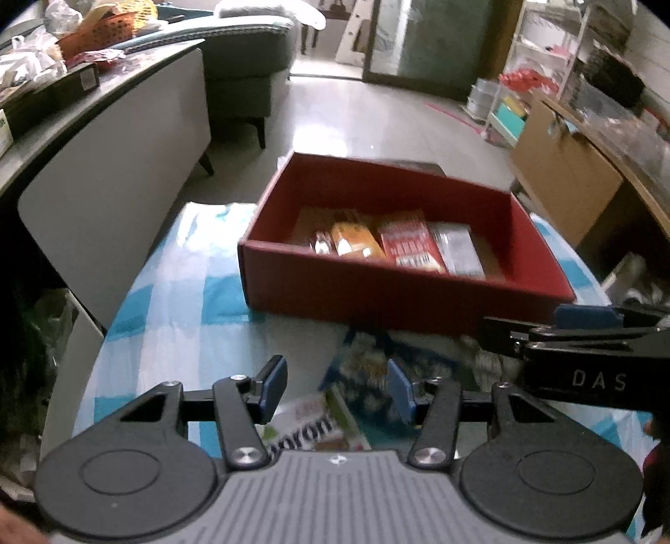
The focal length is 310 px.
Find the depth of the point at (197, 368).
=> The camera sees the point at (197, 368) at a depth of 21.7 cm.
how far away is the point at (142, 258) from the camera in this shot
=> The image puts the point at (142, 258) at a depth of 45.7 cm.
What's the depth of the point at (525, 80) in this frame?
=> Seen from the camera, the point at (525, 80) lies at a depth of 75.0 cm.
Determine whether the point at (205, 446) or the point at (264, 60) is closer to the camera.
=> Comparing the point at (205, 446) and the point at (264, 60), the smaller distance from the camera belongs to the point at (205, 446).
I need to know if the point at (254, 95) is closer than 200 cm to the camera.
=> yes
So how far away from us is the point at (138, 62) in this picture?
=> The image puts the point at (138, 62) at a depth of 36.4 cm.
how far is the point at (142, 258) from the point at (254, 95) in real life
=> Measured in 3D, the distance from the point at (254, 95) to the point at (142, 258) is 56.2 cm.
